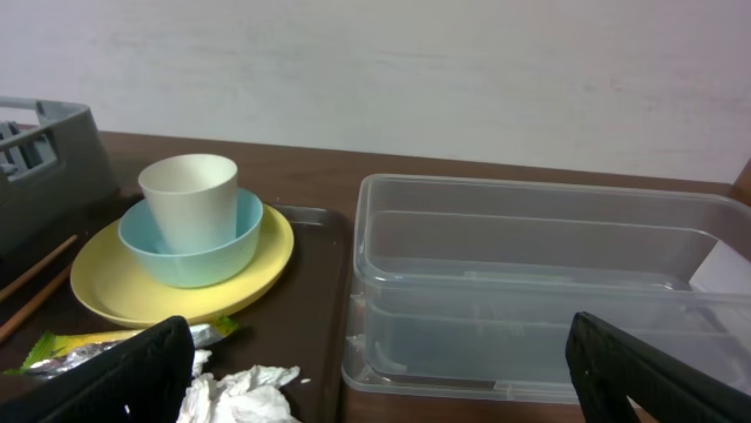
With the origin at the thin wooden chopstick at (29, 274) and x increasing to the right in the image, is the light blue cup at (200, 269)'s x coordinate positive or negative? positive
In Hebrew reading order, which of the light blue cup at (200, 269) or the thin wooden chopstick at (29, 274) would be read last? the thin wooden chopstick
